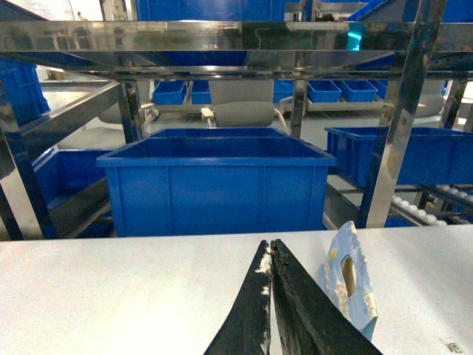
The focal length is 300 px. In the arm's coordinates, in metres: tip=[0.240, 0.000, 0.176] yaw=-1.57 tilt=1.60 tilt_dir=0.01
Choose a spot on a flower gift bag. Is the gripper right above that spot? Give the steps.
Flower gift bag: at (346, 284)
Spot straight below the gripper: below the picture
Gap right in the picture ≈ 0.092 m
Gap up in the picture ≈ 0.137 m
Picture right, in the arm's axes = (cos(yaw), sin(yaw)) = (cos(-1.57), sin(-1.57)) = (0.001, -1.000)
Picture up, in the arm's axes = (-sin(yaw), cos(yaw)) = (1.000, 0.001)
Move = gap right * picture right + gap up * picture up = 0.092 * (0.001, -1.000) + 0.137 * (1.000, 0.001) = (0.137, -0.092) m
New position = tip + move = (0.240, 0.000) + (0.137, -0.092) = (0.377, -0.092) m
Distance to move = sqrt(0.137^2 + (-0.092)^2) = 0.165 m
Lined up (within 0.02 m)? 0.165 >= 0.02, so no
